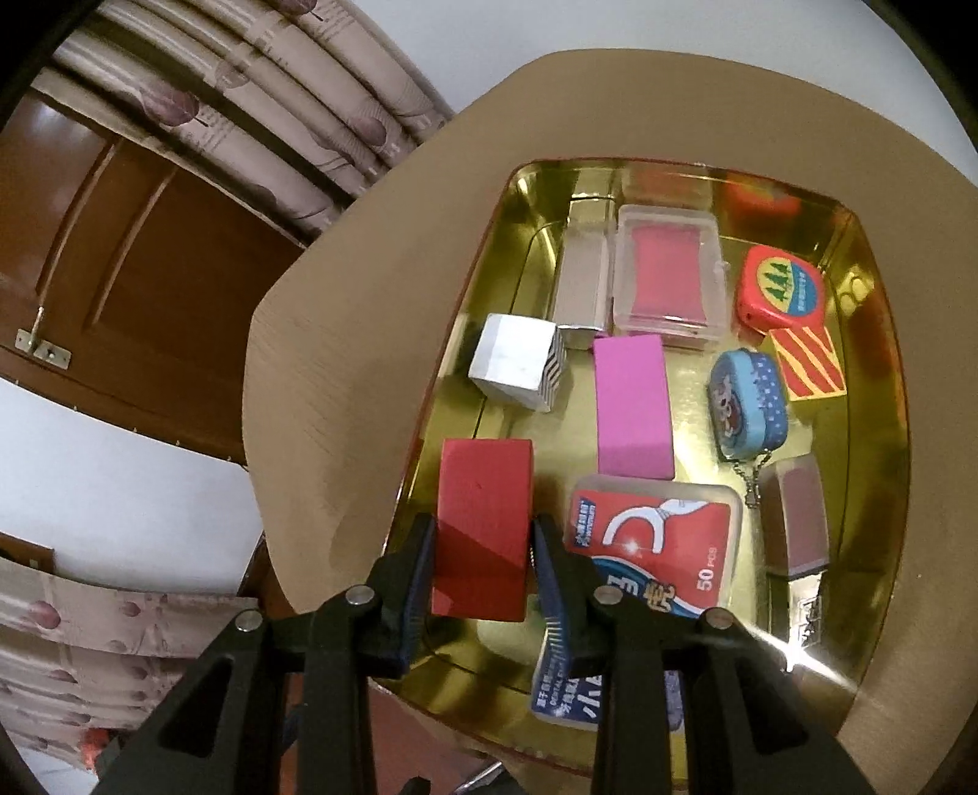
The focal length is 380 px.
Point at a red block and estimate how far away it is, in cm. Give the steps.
Location: (487, 476)
Endpoints: (438, 525), (529, 531)
Apparent size = sqrt((529 - 438)^2 + (531 - 525)^2) = 91 px
True size ≈ 2.9 cm
Distance from the camera = focal length * true size / apparent size = 380 * 2.9 / 91 = 12.1 cm
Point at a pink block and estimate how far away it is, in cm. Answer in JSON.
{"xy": [629, 366], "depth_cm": 13.9}
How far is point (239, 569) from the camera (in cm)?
112.0
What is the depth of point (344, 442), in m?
0.21
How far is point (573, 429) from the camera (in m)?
0.16
